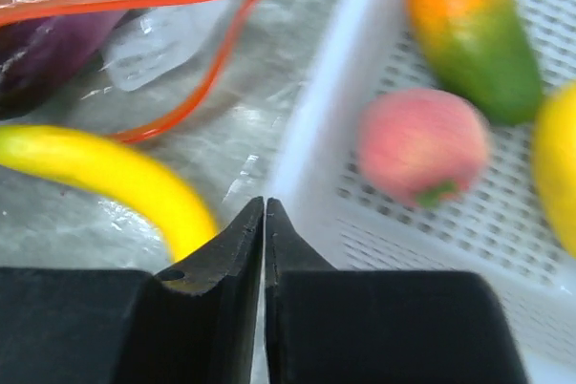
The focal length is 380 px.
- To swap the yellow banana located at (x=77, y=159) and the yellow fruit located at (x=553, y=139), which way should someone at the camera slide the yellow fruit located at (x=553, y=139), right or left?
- left
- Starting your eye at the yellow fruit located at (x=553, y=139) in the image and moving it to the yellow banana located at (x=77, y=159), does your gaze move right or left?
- left
